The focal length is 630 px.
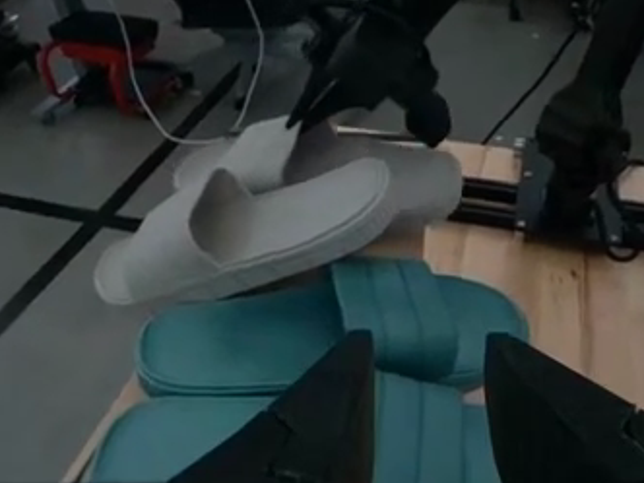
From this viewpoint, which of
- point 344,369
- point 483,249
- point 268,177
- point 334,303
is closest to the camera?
point 344,369

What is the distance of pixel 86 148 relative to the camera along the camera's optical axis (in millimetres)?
2557

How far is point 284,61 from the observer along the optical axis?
3028 millimetres

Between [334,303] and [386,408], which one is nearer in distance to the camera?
[386,408]

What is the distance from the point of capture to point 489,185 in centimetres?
82.0

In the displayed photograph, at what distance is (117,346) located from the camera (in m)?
1.75

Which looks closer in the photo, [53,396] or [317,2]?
[317,2]

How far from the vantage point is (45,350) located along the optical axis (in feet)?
5.76

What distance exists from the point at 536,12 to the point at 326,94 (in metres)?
3.37

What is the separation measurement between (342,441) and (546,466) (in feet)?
0.09

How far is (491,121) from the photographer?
2561 millimetres

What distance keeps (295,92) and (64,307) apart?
4.604 feet

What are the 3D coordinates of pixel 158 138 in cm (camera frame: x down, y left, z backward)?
(-41.0, 65.0, -258.5)

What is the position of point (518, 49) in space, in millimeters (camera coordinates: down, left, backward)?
(-953, -981, -3065)

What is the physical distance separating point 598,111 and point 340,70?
334 mm

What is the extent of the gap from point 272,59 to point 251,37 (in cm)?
19.1

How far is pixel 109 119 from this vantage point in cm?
272.5

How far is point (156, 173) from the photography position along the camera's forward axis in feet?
7.88

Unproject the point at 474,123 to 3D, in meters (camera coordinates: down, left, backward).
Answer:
(-0.486, -0.630, -2.552)

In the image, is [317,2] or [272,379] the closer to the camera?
[272,379]

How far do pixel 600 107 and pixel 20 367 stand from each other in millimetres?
1599

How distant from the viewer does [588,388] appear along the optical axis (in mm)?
75

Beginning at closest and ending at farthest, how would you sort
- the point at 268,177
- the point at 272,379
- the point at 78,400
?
the point at 272,379 → the point at 268,177 → the point at 78,400
